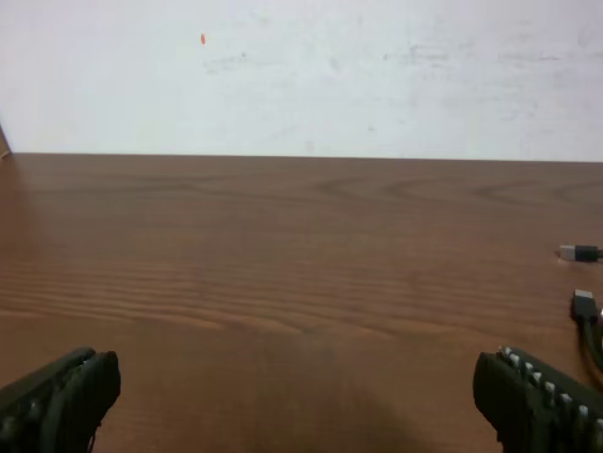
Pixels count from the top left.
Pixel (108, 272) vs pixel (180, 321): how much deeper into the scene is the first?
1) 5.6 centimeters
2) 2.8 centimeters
1)
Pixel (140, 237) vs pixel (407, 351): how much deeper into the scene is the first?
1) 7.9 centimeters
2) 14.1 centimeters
2)
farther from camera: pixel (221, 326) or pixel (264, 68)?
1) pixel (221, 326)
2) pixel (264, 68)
2)
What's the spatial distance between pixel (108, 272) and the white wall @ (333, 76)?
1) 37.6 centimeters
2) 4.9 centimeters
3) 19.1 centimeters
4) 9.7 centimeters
1)
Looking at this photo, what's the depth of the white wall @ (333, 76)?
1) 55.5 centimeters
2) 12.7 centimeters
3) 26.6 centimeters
1)
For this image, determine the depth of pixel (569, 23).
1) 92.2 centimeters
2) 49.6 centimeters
2)
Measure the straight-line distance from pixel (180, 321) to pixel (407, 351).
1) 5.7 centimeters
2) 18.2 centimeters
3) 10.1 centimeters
2)
